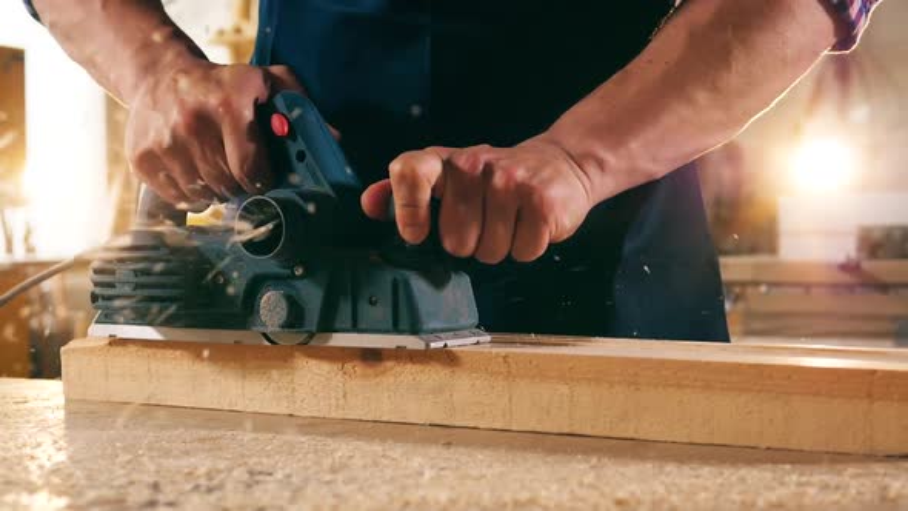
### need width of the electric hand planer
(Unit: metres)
0.181m

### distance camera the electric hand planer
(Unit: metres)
1.157m

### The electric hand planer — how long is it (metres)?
0.270m

